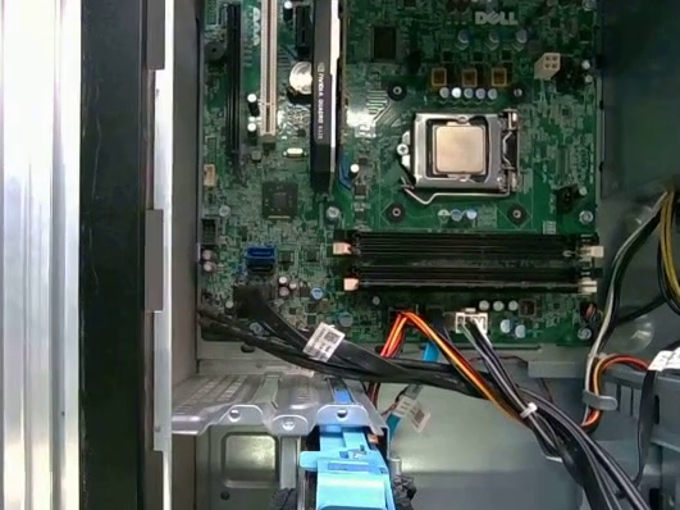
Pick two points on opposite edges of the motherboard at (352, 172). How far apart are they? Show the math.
Physical size ≈ 24.4 cm
Edge pixels: (202, 172), (597, 172)
Size in pixels = 597 - 202 = 395 px
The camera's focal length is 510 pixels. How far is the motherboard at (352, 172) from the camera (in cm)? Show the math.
Distance from the camera = focal length * physical size / size in pixels = 510 * 24.4 / 395 = 31.5 cm
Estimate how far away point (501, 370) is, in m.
0.26
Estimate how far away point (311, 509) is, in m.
0.13
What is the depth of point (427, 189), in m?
0.31
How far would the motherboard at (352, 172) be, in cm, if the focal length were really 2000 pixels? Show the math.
Distance from the camera = focal length * physical size / size in pixels = 2000 * 24.4 / 395 = 123.5 cm
